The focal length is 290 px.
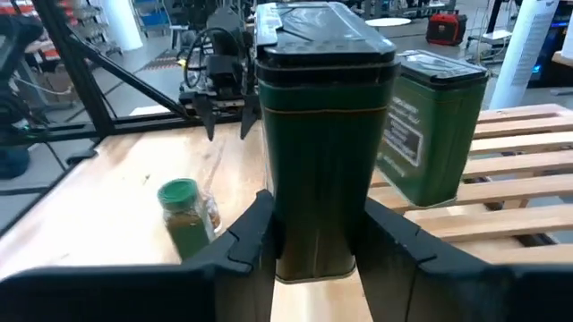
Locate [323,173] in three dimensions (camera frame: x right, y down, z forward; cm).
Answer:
(1.0, 0.3, 7.6)

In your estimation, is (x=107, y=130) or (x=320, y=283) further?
(x=107, y=130)

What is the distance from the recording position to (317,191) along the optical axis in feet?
0.260

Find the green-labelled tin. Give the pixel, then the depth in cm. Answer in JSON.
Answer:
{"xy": [430, 135], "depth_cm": 16.3}

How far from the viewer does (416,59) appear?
7.12 inches

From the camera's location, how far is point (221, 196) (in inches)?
20.38

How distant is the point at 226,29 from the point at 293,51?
1.596ft

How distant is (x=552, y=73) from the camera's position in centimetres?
225.9

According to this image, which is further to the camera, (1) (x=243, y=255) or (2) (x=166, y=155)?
(2) (x=166, y=155)

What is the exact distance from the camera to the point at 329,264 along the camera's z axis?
3.80 inches

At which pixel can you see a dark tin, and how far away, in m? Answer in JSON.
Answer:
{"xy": [323, 135], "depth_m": 0.070}

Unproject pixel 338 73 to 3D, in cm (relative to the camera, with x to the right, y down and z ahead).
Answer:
(1.1, -1.9, 6.2)

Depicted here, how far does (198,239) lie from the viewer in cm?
35.7

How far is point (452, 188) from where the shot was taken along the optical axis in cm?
18.2

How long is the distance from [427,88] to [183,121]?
709 millimetres

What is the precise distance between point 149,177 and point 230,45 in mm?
312

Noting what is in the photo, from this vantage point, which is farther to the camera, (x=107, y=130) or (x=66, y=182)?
(x=107, y=130)

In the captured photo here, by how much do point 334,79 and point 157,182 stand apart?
57.9cm

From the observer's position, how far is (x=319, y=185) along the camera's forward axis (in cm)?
7.8
